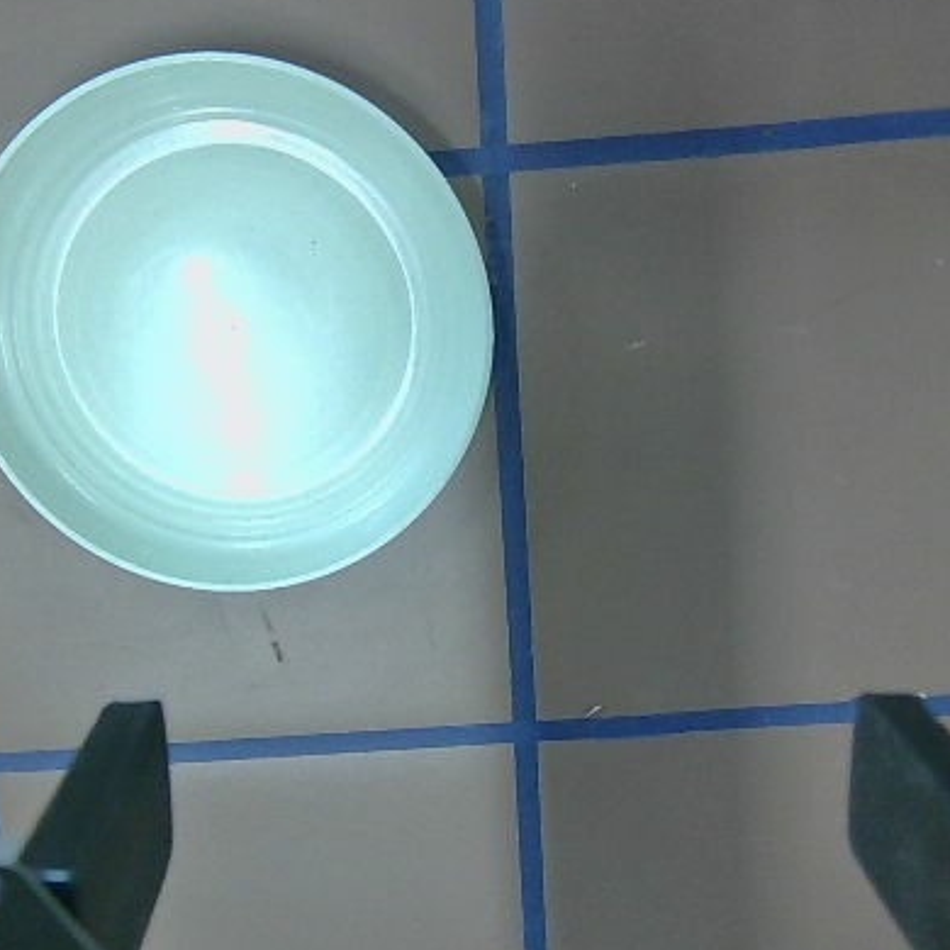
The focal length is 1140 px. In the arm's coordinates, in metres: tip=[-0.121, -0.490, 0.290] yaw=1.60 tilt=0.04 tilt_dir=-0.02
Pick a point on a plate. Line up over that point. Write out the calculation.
Plate: pixel (225, 317)
Spot straight below the gripper: (475, 373)
Error right in the picture: about -0.093 m
Error up in the picture: about 0.020 m
Picture right, in the arm's axes = (cos(yaw), sin(yaw)) = (cos(1.60), sin(1.60)) = (-0.029, 1.000)
Picture up, in the arm's axes = (-sin(yaw), cos(yaw)) = (-1.000, -0.029)
Move = error right * picture right + error up * picture up = -0.093 * (-0.029, 1.000) + 0.020 * (-1.000, -0.029) = (-0.017, -0.094) m
Target = tip + move = (-0.121, -0.490) + (-0.017, -0.094) = (-0.138, -0.584) m
Distance to move = sqrt((-0.017)^2 + (-0.094)^2) = 0.096 m
Lined up to begin with (within 0.02 m)? 0.096 >= 0.02, so no
